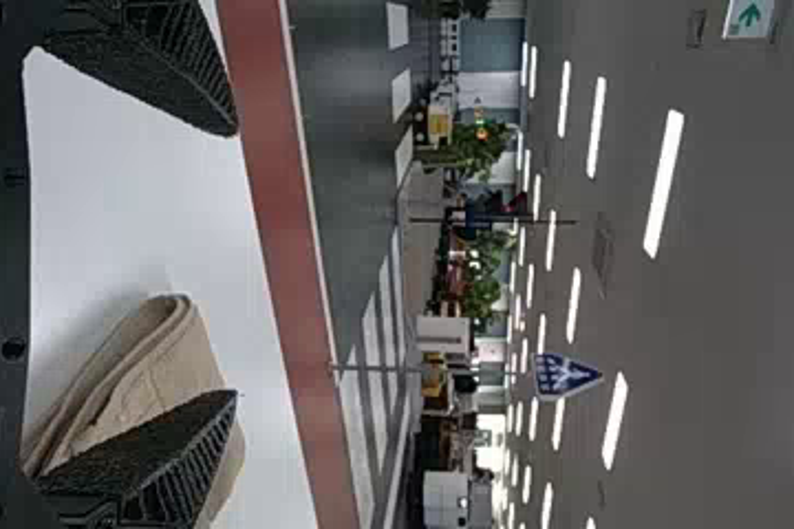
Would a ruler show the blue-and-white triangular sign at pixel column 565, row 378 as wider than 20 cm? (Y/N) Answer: Y
